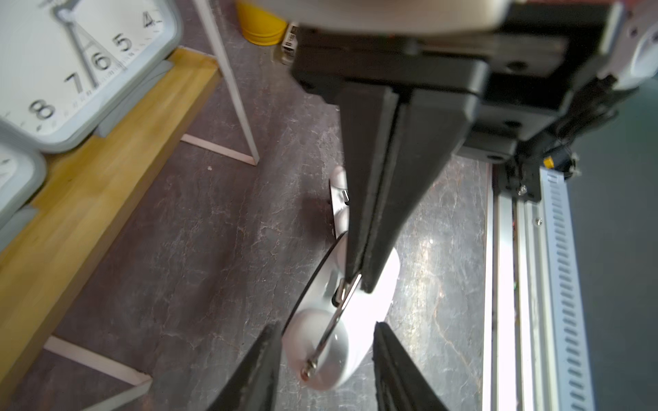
[INFO] gripper tip distance to the clock at (81, 50): 24 cm
